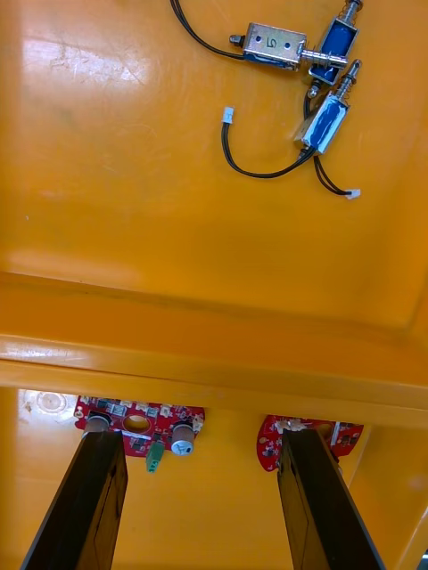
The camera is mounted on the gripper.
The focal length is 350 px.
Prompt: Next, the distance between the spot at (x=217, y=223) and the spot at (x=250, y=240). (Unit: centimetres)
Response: 2.4 cm

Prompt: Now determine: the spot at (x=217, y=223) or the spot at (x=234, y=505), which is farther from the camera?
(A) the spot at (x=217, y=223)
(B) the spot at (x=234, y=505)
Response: B

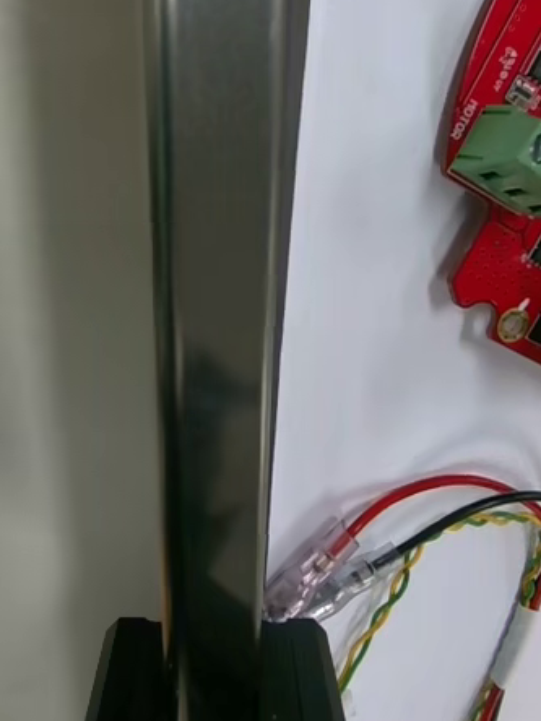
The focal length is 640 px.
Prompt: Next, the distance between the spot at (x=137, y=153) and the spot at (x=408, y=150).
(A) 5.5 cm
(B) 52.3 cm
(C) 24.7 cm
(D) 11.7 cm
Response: A

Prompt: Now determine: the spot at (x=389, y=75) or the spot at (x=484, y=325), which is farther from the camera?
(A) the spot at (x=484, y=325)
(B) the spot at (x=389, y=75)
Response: A

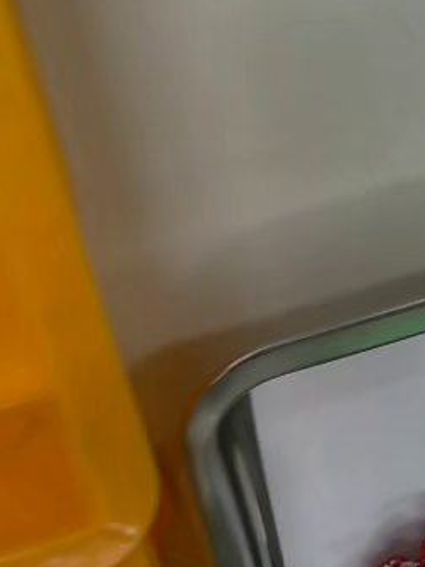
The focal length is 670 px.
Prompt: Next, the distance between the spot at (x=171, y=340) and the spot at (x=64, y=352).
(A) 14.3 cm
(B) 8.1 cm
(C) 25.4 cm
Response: B

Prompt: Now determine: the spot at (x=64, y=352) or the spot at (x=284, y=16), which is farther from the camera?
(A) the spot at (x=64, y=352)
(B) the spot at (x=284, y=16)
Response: B

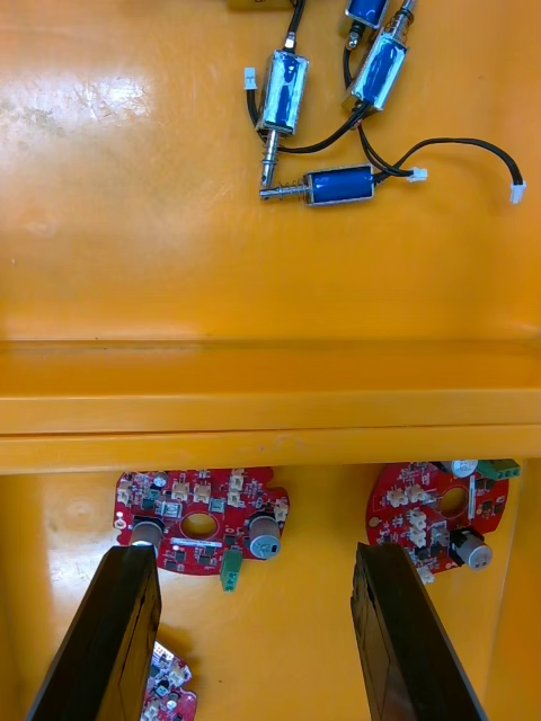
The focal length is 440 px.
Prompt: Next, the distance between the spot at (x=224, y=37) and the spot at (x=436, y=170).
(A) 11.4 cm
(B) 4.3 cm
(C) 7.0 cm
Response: A

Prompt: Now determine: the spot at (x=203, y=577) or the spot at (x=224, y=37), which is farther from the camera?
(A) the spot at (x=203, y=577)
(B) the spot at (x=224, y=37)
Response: A

